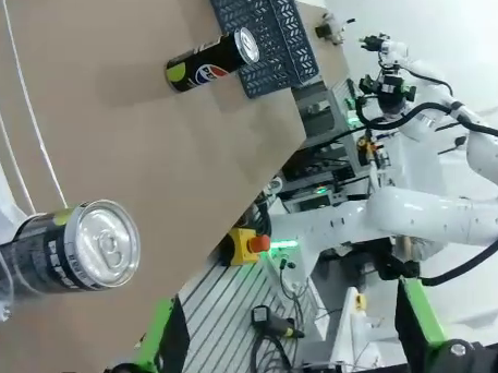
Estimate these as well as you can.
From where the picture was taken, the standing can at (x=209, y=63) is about 560 millimeters away.
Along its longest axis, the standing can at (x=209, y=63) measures 150 millimeters.
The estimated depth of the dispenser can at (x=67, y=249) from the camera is 204 millimeters.
